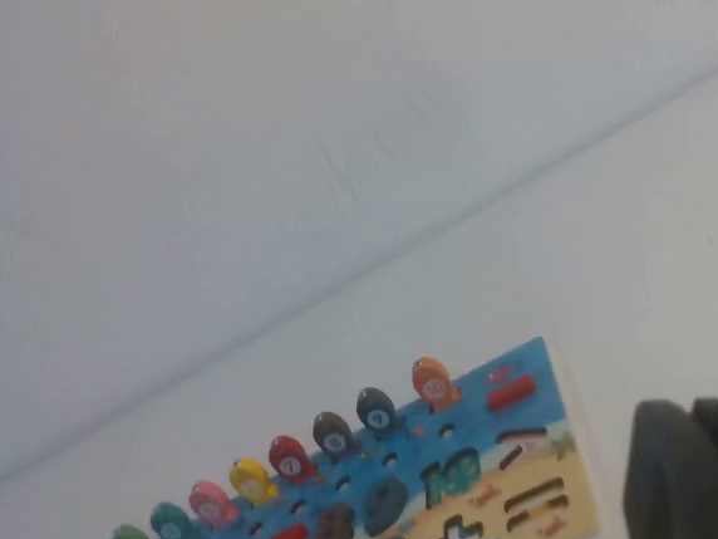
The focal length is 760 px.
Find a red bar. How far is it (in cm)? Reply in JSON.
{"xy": [509, 395], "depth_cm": 46.1}
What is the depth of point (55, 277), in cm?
76.7
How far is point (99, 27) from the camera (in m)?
0.65
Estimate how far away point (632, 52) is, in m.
0.67
